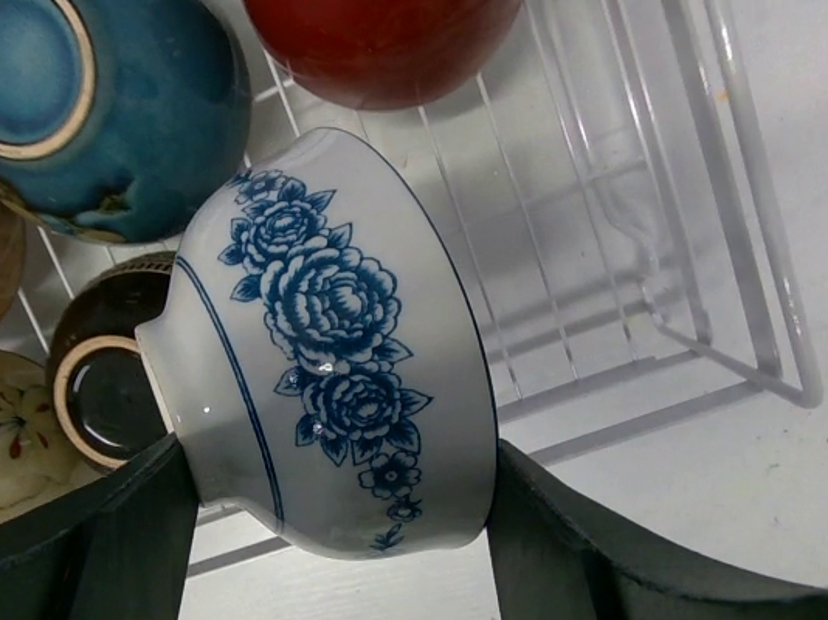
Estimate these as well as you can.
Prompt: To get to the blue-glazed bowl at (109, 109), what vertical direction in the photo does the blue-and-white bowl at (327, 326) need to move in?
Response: up

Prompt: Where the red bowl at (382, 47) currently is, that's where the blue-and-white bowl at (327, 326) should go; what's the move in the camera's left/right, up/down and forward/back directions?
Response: right by 0.5 in, up by 4.1 in, forward by 3.6 in

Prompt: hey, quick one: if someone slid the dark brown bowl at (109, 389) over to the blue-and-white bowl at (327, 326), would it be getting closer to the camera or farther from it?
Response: closer

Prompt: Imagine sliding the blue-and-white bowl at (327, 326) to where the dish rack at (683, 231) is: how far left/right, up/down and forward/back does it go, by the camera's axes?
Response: right by 6.3 in, up by 2.4 in, forward by 6.9 in

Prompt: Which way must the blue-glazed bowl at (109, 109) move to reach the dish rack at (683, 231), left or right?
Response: right

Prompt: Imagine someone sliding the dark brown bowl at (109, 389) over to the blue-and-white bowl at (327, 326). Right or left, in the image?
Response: right

